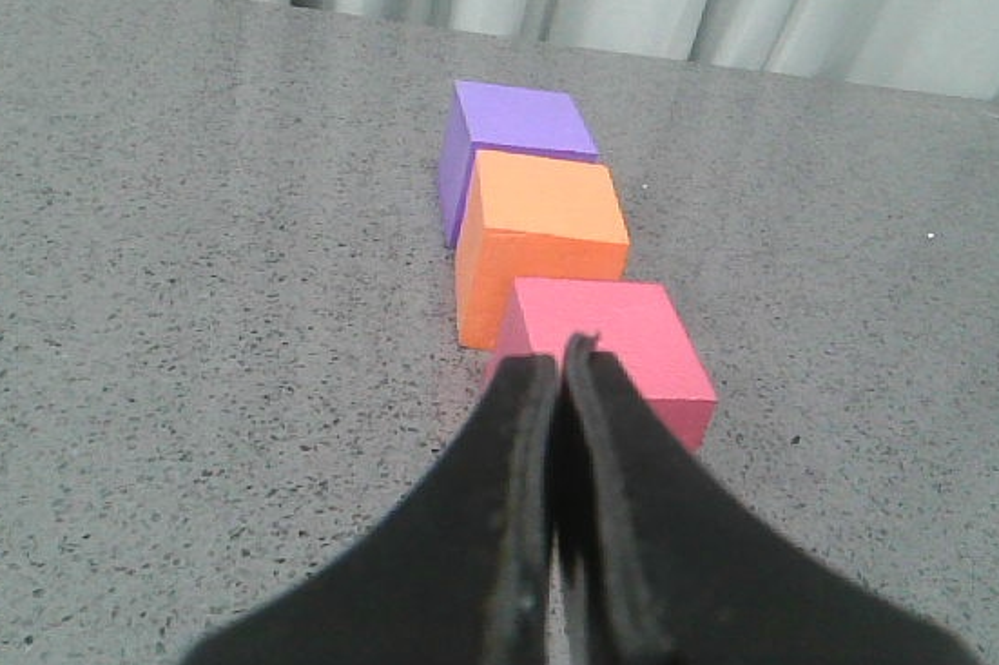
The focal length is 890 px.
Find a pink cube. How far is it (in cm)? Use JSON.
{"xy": [633, 318], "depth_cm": 31.3}
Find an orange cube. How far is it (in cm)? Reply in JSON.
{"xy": [544, 218], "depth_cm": 34.9}
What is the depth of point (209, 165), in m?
0.431
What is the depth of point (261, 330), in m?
0.346
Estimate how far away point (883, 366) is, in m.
0.424
